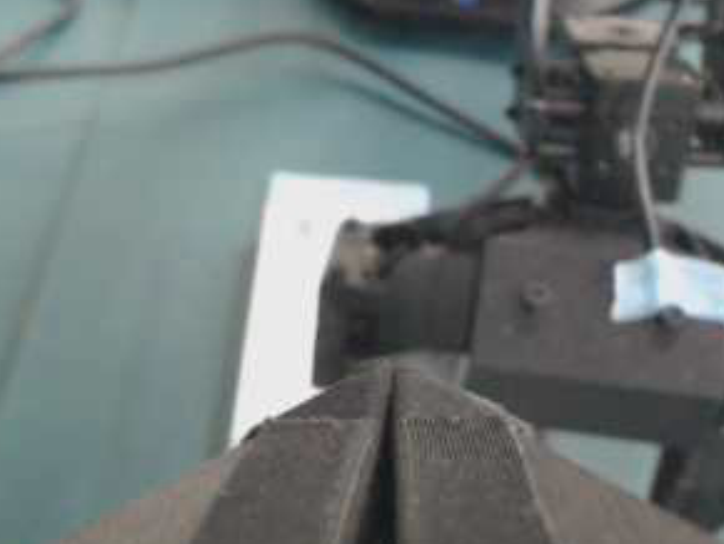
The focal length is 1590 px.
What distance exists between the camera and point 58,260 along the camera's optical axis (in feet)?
1.998

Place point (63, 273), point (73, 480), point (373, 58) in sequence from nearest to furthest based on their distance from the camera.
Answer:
1. point (73, 480)
2. point (63, 273)
3. point (373, 58)

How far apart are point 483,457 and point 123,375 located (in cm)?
45.9

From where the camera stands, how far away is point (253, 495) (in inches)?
4.29

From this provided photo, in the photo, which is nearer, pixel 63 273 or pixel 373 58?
pixel 63 273

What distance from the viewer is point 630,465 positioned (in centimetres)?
54.9

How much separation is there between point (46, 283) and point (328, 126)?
147 millimetres

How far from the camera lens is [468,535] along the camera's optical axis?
0.097 meters

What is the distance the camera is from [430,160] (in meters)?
0.665

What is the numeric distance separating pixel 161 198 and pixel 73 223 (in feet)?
0.120

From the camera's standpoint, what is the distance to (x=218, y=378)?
22.35 inches

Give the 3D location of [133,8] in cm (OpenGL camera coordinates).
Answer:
(-10.4, 12.0, -73.5)

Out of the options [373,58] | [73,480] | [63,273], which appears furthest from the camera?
[373,58]

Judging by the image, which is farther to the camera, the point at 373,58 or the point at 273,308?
the point at 373,58

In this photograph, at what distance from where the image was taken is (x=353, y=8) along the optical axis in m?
0.745

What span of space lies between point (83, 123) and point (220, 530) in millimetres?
591

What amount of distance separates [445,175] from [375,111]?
51 mm

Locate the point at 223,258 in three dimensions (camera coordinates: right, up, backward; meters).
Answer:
(-0.053, 0.005, -0.615)

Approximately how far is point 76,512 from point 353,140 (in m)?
0.222

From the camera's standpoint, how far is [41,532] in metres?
0.513

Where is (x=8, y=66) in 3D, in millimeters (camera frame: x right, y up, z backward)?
(-155, 90, -708)

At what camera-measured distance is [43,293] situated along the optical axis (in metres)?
0.595
